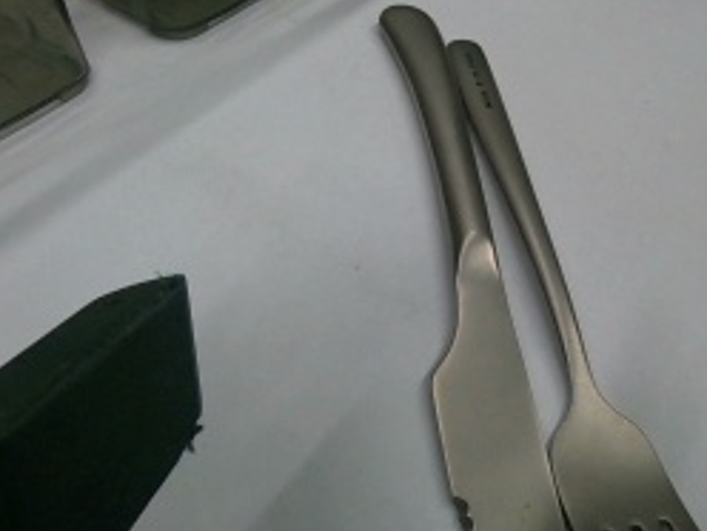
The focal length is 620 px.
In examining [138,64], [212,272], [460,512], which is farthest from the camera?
[138,64]

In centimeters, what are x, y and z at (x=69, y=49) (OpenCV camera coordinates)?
(-7.7, -5.9, 17.9)

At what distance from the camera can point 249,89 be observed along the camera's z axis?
190mm

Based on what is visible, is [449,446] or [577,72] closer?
[449,446]

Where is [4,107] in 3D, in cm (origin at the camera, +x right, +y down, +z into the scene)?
(-8.9, -4.1, 17.2)

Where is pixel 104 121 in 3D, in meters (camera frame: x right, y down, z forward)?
(-0.068, -0.040, 0.181)

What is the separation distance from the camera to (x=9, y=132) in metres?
0.177

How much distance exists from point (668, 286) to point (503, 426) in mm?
60

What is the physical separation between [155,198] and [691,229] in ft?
0.464

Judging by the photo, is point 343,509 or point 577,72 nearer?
point 343,509

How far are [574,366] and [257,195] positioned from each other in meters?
0.090

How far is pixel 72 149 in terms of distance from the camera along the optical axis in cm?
17.4

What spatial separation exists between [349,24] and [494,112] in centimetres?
6.5

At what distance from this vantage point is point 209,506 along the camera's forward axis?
4.65 inches

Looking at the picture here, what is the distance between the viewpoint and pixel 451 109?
0.583ft

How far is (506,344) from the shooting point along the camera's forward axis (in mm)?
135

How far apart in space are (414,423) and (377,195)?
6.4 cm

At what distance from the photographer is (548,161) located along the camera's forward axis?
17.2cm

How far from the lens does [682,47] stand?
20.8 cm

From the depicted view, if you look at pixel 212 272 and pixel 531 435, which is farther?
pixel 212 272

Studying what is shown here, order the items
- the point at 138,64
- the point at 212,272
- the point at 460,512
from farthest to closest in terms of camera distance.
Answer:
1. the point at 138,64
2. the point at 212,272
3. the point at 460,512

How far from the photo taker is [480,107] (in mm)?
182

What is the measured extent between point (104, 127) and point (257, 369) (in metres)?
0.089
